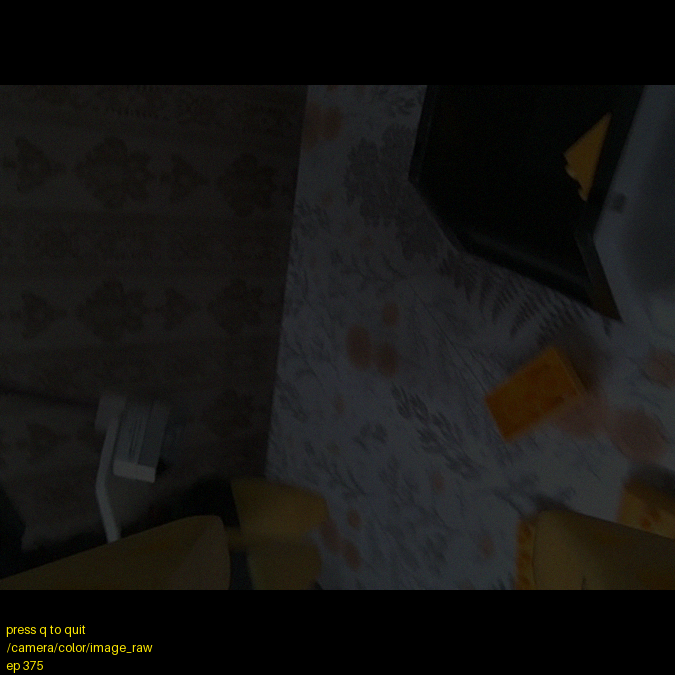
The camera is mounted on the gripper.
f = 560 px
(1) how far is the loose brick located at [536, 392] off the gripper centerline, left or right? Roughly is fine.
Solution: right 0.09 m
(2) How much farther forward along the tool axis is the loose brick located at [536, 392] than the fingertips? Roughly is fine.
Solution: 0.20 m
